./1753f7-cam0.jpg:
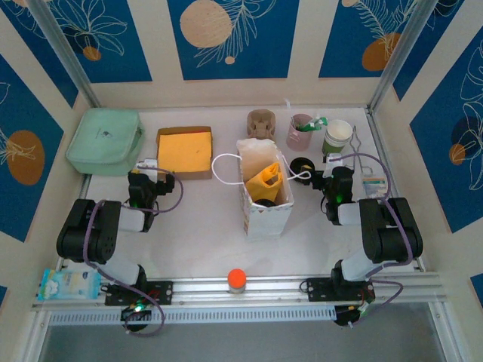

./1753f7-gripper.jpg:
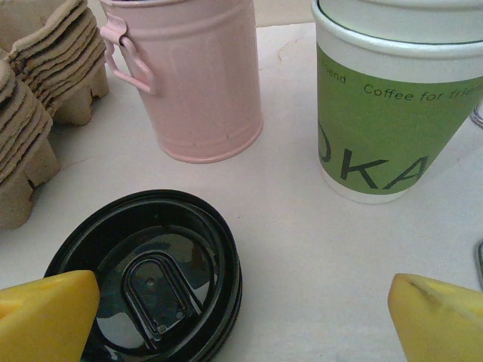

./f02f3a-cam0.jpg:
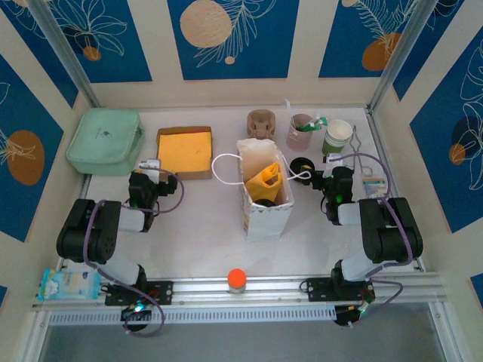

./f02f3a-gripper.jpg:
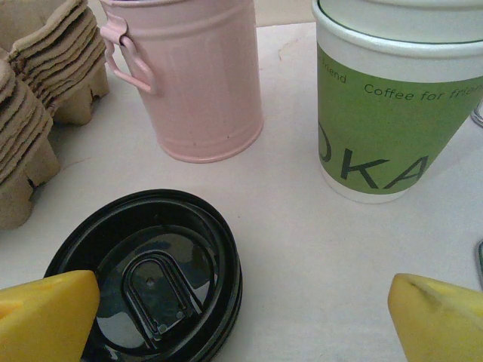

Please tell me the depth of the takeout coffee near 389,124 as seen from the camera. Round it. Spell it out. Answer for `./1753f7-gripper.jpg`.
Five inches
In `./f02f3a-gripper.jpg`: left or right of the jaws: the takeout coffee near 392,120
Right
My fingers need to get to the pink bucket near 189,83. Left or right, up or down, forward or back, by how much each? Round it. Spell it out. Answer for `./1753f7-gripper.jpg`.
One inch left, two inches up, four inches forward
